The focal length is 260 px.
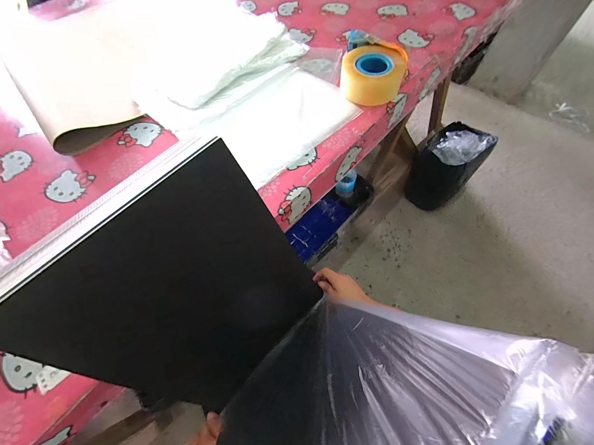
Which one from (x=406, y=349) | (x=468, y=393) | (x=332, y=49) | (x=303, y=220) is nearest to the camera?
(x=468, y=393)

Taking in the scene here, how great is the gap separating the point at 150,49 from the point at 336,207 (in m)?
0.766

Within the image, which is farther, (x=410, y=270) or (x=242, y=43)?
(x=410, y=270)

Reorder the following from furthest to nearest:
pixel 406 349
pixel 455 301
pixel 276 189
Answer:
1. pixel 455 301
2. pixel 276 189
3. pixel 406 349

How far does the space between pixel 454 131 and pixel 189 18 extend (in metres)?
1.079

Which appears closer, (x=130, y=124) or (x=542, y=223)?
(x=130, y=124)

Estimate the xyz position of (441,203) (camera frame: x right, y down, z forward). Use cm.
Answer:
(72.4, -9.6, 128.0)

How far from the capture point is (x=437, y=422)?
0.521 feet

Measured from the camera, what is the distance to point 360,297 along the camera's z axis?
452 millimetres

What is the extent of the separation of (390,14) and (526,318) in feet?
4.135

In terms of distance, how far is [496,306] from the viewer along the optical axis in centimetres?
110.6

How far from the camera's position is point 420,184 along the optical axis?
4.180 feet

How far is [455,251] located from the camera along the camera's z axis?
1.234 meters

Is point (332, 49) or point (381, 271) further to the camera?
point (381, 271)

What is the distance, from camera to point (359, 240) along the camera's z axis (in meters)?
1.276

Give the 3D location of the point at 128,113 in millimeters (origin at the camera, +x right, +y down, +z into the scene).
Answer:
(-363, -235, 553)

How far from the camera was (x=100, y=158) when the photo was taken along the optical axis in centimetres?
51.1

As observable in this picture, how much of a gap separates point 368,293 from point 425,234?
0.427 metres

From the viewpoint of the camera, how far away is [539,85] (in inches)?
64.58

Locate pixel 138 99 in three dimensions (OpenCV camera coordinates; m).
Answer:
(-0.348, -0.272, 0.564)

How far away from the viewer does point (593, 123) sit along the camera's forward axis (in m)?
1.443

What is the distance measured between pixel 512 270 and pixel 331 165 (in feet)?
3.883

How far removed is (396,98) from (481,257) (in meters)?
1.025
